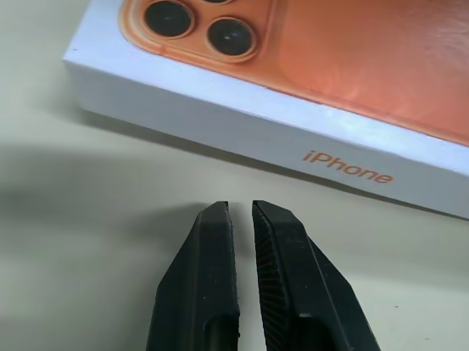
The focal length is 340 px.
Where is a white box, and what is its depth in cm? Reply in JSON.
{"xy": [121, 81], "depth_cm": 8.3}
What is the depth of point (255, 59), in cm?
9.1
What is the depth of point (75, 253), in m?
0.096
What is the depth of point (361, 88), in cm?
9.2
